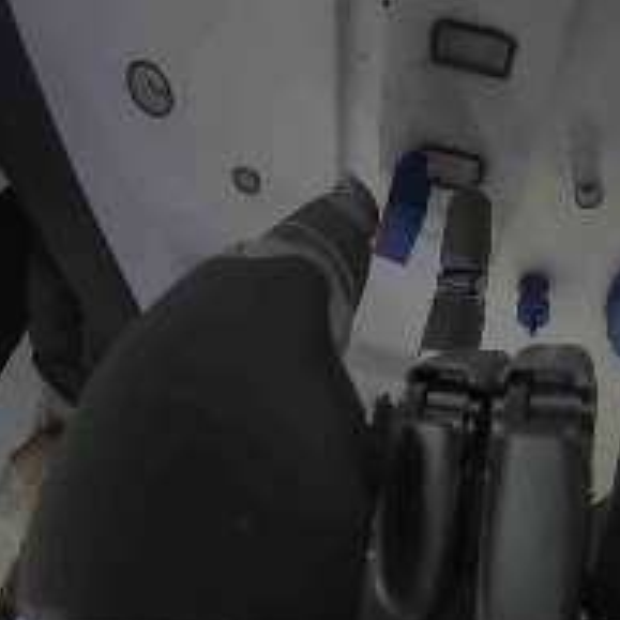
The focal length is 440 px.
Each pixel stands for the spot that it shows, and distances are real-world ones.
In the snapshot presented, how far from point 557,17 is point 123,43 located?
0.492 ft

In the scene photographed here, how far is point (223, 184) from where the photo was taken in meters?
0.184

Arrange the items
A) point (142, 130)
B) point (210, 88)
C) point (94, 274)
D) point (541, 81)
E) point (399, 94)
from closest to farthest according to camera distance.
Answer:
point (541, 81), point (399, 94), point (210, 88), point (142, 130), point (94, 274)

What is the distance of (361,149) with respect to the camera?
0.519 feet

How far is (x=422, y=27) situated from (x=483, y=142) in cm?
3.7

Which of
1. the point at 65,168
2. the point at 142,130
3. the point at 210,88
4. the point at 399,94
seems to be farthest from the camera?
the point at 65,168

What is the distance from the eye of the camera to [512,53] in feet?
0.348

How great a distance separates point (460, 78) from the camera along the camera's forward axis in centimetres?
11.8

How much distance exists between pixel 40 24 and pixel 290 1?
12.7 cm

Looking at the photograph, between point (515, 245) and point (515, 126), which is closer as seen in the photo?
point (515, 126)

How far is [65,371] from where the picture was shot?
1108 mm

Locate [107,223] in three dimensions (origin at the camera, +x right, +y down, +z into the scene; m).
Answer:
(-0.124, -0.042, 0.251)

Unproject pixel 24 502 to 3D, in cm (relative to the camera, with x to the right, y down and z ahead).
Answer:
(-88.5, 46.7, 114.0)

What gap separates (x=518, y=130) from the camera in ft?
0.397

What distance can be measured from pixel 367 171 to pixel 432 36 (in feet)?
0.183

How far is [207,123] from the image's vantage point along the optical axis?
0.164 meters

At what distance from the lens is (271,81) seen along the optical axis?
142 millimetres

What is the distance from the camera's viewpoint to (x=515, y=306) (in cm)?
18.2

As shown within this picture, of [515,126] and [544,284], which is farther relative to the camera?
[544,284]

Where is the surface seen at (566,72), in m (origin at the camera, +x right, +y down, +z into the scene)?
(0.077, -0.058, 0.110)

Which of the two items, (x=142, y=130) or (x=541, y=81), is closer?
(x=541, y=81)

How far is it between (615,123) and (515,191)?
3.9 cm

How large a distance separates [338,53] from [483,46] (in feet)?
0.147
